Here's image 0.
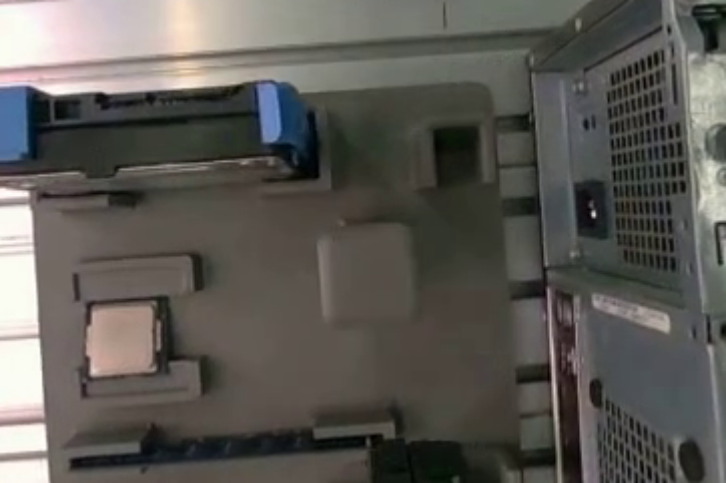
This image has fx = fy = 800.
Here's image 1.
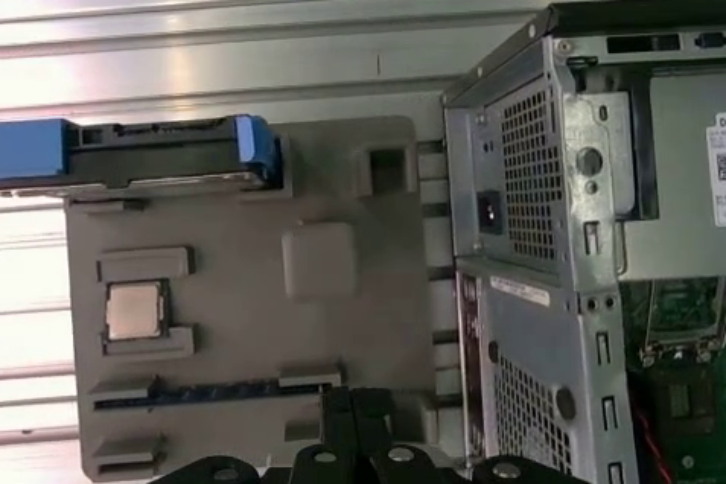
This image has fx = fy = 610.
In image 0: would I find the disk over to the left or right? Left
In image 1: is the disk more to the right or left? Left
